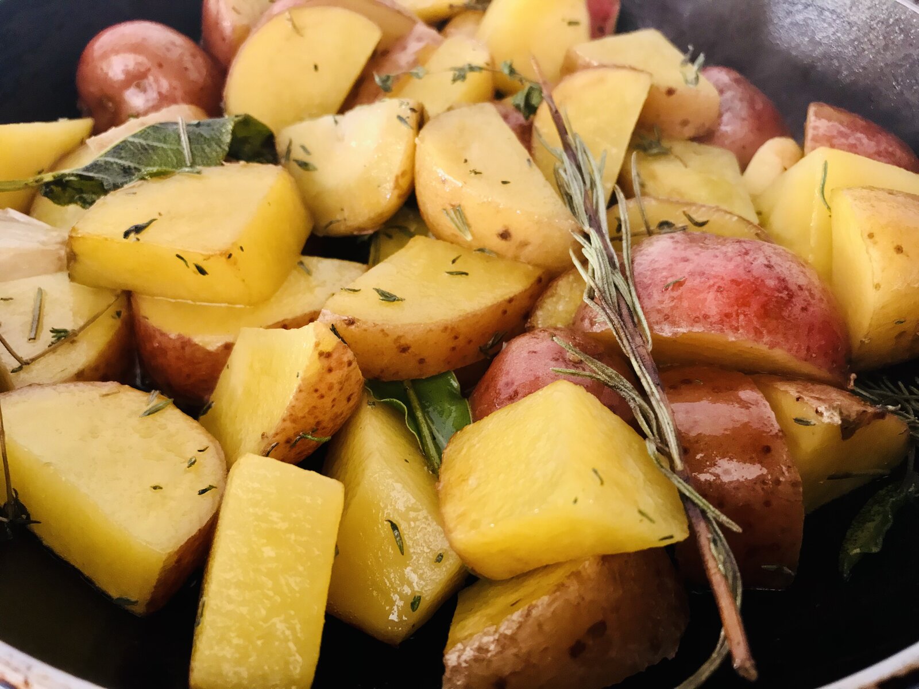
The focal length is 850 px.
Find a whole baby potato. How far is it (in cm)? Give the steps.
Location: (145, 73)
Endpoints: (76, 76), (221, 73)
Span in pixels = √((221 − 76)² + (76 − 73)²) = 145 px
Physical span ≈ 3.8 cm
Distance = focal length × physical span ÷ span in pixels = 850 × 3.8 ÷ 145 = 22.3 cm
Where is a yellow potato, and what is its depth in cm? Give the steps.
Location: (553, 485)
Endpoints: (437, 487), (673, 485)
Span in pixels = √((673 − 437)² + (487 − 485)²) = 236 px
Physical span ≈ 3.7 cm
Distance = focal length × physical span ÷ span in pixels = 850 × 3.7 ÷ 236 = 13.3 cm
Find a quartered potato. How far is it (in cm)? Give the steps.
Location: (353, 165)
Endpoints: (305, 201), (419, 111)
Span in pixels = √((419 − 305)² + (201 − 111)²) = 145 px
Physical span ≈ 3.3 cm
Distance = focal length × physical span ÷ span in pixels = 850 × 3.3 ÷ 145 = 19.3 cm
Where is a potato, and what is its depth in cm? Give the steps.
Location: (734, 308)
Endpoints: (582, 306), (846, 337)
Span in pixels = √((846 − 582)² + (337 − 306)²) = 266 px
Physical span ≈ 5.0 cm
Distance = focal length × physical span ÷ span in pixels = 850 × 5.0 ÷ 266 = 16.0 cm
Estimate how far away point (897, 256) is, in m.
0.158
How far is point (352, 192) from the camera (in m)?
0.189
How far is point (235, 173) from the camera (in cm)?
18.0
